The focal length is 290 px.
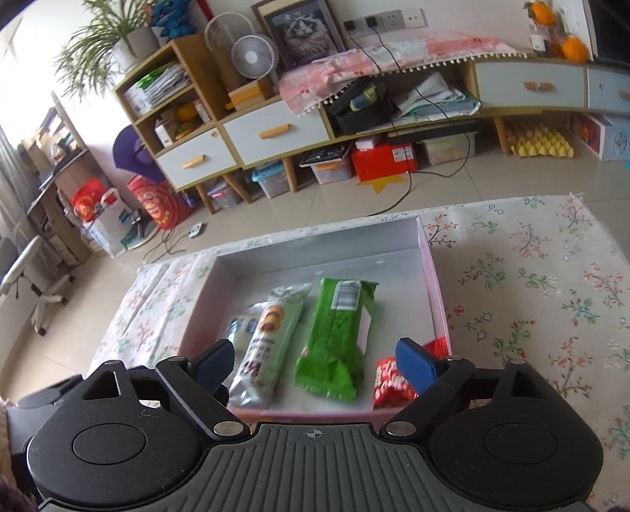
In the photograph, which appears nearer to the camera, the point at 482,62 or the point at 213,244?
the point at 482,62

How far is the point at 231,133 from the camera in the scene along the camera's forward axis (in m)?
0.994

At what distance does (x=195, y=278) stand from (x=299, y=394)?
26.8 cm

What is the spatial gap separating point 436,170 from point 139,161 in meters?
1.313

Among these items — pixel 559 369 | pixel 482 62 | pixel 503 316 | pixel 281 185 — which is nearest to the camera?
pixel 559 369

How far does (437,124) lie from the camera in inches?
33.38

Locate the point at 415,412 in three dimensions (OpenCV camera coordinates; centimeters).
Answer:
(2.4, 3.4, 6.2)

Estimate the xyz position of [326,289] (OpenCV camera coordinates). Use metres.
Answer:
(0.009, 0.016, 0.263)

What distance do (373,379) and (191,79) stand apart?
1.107 meters

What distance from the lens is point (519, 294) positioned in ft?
0.766

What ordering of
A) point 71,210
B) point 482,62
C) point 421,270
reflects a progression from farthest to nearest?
point 71,210
point 482,62
point 421,270

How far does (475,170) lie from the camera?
889mm

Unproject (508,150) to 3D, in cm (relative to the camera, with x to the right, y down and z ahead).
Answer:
(73.4, -46.0, 87.1)

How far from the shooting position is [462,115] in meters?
0.766

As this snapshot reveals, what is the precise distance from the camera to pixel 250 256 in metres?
0.358

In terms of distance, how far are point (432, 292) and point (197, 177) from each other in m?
1.193

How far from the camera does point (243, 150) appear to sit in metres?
1.047

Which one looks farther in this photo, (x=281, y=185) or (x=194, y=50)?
(x=281, y=185)

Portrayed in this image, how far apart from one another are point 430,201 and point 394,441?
92.0cm

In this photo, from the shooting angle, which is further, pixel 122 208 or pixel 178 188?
pixel 122 208

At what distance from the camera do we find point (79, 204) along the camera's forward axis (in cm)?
131.2

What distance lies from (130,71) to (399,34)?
1.095 metres

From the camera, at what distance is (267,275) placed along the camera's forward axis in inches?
14.64
